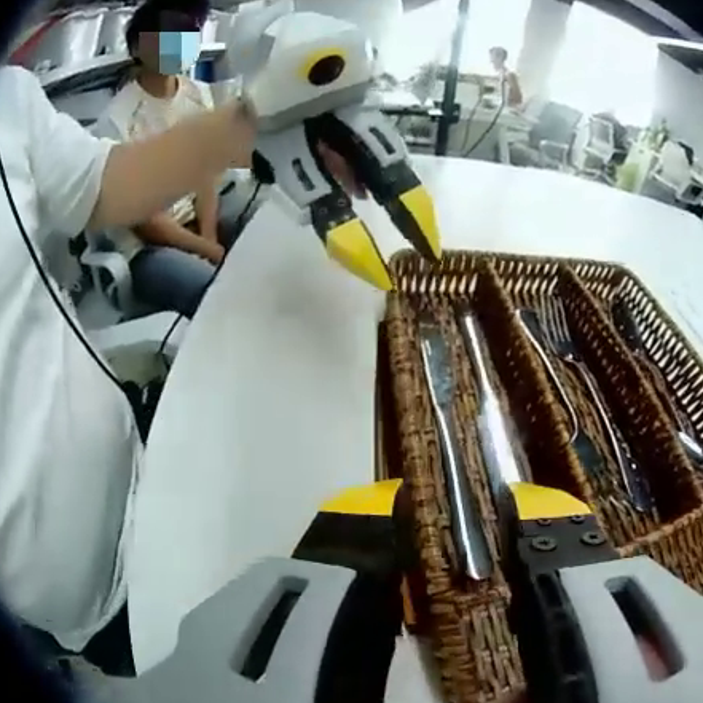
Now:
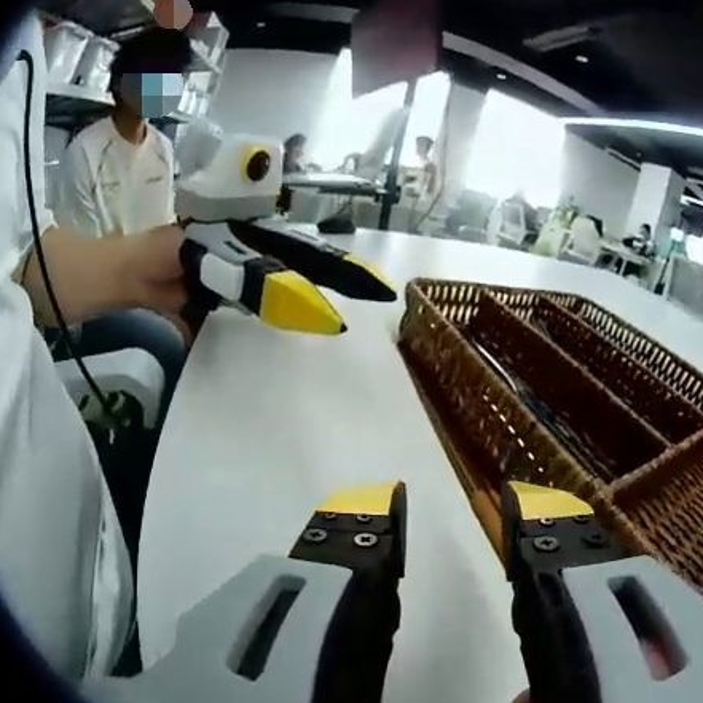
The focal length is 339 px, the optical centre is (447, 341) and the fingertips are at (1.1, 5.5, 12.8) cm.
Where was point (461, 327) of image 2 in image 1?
[460, 303]
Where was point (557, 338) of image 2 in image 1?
[572, 329]
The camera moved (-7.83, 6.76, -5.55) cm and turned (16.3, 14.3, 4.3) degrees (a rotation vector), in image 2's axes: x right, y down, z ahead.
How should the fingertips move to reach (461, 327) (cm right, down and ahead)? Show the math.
Same point in image 1: (460, 303)
Lens distortion: small
Without the rotation = (460, 303) rotated by (-16.3, -14.3, -4.3) degrees = (374, 403)
Parallax in x = 374 - 461 = -87 px
Pixels from centre = 374 - 447 = -73 px
Depth = (focal length * move right - pixels from centre * move ahead) / parallax = (339 * (-7.83) - (-73) * (-5.55)) / (-87) = (-2654.37 - 405.15) / (-87) = -3059.52 / (-87) = 35.2 cm
Right of the camera = (x - centre x) * depth / focal length = (461 - 447) * 35.2 / 339 = 1.5 cm
Down from the camera = (y - centre y) * depth / focal length = (327 - 341) * 35.2 / 339 = -1.5 cm
From the fingertips = (right, down, depth) - fingertips = (1.5, -1.5, 35.2) - (1.1, 5.5, 12.8) = (0.4, -7.0, 22.4) cm
Between the fingers? no
